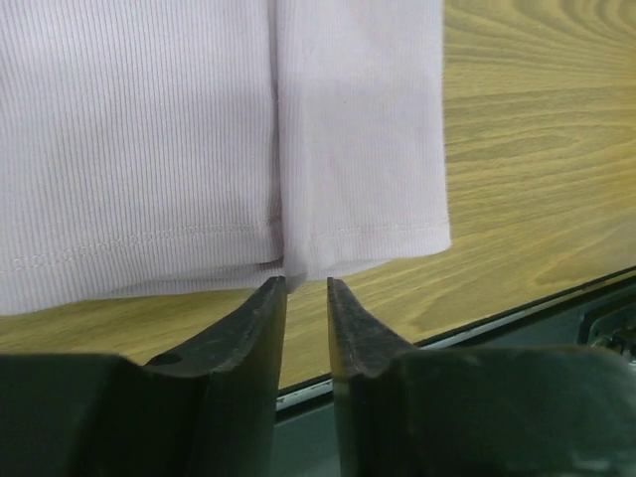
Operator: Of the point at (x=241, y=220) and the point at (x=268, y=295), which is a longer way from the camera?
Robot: The point at (x=241, y=220)
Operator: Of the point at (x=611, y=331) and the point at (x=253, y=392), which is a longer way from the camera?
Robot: The point at (x=611, y=331)
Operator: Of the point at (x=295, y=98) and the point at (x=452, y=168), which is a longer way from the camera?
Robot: The point at (x=452, y=168)
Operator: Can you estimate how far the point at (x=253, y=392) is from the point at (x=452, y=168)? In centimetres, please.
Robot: 16.3 centimeters
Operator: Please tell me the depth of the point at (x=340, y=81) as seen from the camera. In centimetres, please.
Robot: 16.1 centimeters
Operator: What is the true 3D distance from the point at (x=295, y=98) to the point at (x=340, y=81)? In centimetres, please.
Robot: 2.3 centimeters
